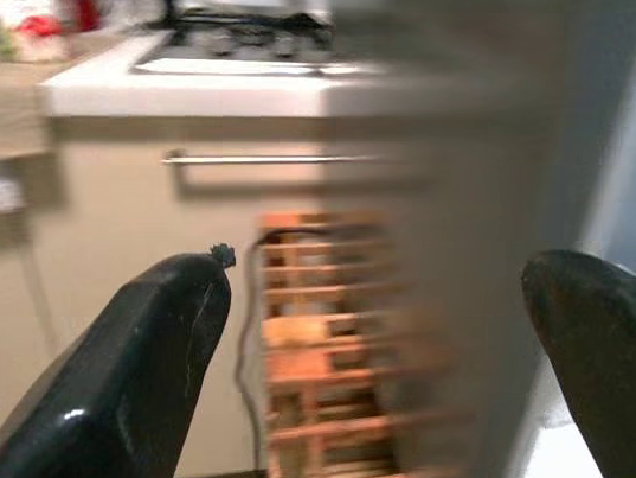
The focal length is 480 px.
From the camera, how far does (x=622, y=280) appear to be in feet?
0.242

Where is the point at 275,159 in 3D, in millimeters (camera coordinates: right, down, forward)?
(-51, -94, 571)

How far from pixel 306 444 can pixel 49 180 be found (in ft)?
1.370

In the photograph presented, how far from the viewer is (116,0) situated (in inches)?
34.57

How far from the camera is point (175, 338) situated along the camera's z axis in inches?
2.98

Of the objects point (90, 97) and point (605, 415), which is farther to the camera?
point (90, 97)

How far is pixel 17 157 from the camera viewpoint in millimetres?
528

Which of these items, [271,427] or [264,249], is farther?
[264,249]

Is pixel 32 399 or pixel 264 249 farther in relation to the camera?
pixel 264 249

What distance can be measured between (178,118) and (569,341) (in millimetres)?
517

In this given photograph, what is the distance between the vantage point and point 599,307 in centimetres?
7.3

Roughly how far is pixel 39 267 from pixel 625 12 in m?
0.662

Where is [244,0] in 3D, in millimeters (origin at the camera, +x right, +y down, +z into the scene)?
(-135, -437, 867)

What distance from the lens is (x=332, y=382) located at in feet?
1.236

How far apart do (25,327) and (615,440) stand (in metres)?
0.741

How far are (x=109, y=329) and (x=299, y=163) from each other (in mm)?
519

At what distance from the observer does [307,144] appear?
22.47 inches

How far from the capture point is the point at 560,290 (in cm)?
8.5

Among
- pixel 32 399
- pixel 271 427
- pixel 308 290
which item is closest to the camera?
pixel 32 399

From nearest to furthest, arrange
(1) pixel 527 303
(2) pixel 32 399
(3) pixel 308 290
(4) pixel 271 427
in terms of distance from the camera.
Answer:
(2) pixel 32 399
(1) pixel 527 303
(4) pixel 271 427
(3) pixel 308 290

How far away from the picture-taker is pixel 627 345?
68mm

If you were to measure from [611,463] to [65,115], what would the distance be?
22.18 inches

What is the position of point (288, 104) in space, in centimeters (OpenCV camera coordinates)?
(-3.4, -15.2, 54.4)
